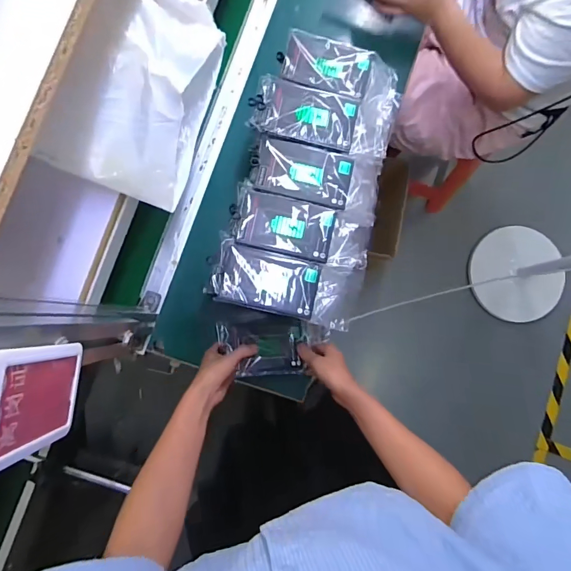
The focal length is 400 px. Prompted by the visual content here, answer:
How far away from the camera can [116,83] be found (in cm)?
40.4

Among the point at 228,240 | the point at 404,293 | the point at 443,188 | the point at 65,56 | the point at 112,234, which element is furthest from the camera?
the point at 404,293

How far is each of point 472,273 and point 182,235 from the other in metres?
1.16

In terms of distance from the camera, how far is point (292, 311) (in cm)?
56.6

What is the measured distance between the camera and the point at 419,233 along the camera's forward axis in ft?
4.85

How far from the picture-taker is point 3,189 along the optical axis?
0.24 m

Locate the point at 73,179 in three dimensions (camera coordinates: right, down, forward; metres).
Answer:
(-0.260, -0.130, 0.487)

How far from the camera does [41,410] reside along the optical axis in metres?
0.27

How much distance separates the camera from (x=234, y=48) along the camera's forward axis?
764 mm

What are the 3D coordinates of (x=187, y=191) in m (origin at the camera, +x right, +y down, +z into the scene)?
(-0.183, -0.175, 0.738)

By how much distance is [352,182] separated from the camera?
1.961 ft

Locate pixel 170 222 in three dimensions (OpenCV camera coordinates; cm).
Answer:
(-21.2, -11.6, 73.0)

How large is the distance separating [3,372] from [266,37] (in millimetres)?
772

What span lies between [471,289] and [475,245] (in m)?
0.16

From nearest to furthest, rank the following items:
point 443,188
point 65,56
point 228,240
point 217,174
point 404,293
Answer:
point 65,56 < point 228,240 < point 217,174 < point 443,188 < point 404,293

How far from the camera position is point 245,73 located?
76.4cm

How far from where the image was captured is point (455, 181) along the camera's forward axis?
52.40 inches

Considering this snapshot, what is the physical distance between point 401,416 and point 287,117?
1378 millimetres

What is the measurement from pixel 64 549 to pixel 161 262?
1.731ft

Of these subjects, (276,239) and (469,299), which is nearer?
(276,239)

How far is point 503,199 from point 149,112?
193.4 centimetres

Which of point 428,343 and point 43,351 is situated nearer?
point 43,351

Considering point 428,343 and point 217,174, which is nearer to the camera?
point 217,174
